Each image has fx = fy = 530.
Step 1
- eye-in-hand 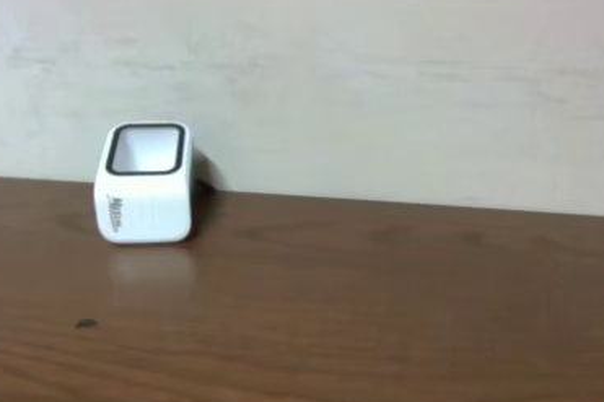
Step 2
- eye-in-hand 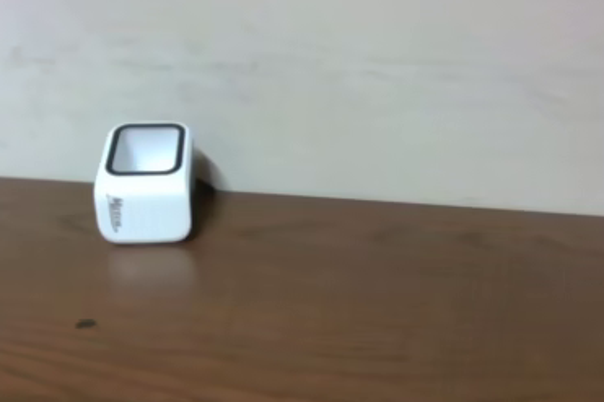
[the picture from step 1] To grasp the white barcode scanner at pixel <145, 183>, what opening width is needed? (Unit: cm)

My estimate is 8.7 centimeters.

